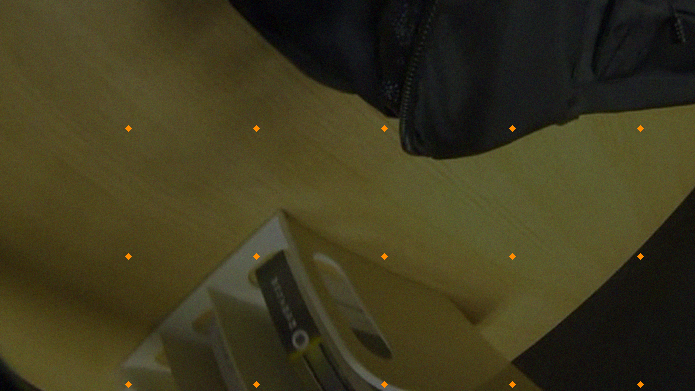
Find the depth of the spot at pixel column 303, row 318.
24.5 centimetres
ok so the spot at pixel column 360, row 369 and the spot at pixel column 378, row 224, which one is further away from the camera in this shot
the spot at pixel column 378, row 224
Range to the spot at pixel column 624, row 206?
44.1 centimetres
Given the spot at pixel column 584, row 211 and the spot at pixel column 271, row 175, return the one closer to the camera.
the spot at pixel column 271, row 175
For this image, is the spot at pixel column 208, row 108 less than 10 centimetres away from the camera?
no
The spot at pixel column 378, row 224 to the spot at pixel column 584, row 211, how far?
24.5 centimetres
